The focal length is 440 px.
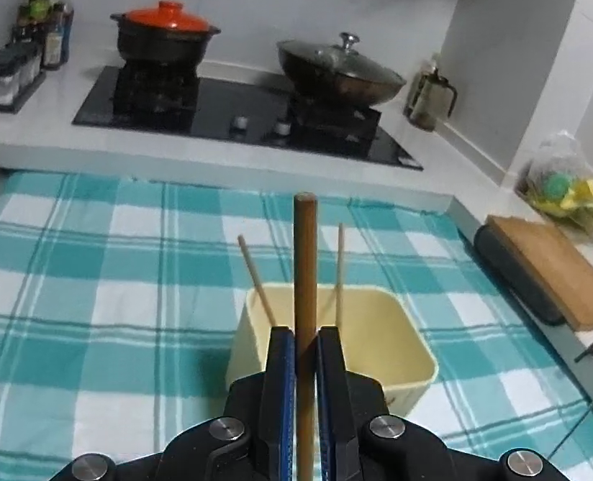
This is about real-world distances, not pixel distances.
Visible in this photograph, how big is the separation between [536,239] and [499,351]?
29.8 cm

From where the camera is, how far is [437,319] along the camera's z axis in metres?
0.634

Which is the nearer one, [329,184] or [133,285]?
[133,285]

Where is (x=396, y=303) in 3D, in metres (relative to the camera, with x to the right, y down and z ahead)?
(0.101, 0.065, 0.442)

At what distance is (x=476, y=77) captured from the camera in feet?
3.796

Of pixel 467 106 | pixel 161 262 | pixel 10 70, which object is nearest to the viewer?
pixel 161 262

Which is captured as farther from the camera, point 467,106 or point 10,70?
point 467,106

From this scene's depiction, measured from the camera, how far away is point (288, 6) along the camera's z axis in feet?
3.735

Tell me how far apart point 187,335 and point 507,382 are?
43.4 cm

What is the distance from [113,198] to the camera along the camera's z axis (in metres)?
0.665

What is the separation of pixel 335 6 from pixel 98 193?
0.897m

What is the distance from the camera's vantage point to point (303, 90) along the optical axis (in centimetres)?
100.1

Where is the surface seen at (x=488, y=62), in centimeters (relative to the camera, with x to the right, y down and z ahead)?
(54.5, -50.1, 110.6)

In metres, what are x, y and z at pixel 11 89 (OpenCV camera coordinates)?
(-0.550, -0.286, 0.691)

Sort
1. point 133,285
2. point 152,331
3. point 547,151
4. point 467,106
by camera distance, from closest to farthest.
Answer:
point 152,331
point 133,285
point 547,151
point 467,106

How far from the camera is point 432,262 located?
768 millimetres

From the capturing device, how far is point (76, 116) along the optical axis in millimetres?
738

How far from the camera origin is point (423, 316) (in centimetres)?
63.1

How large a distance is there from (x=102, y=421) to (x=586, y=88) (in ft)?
4.055

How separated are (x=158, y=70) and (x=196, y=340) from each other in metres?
0.644

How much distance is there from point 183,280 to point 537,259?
594 mm

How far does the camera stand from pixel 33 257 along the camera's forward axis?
0.512m

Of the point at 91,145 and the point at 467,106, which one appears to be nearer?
the point at 91,145
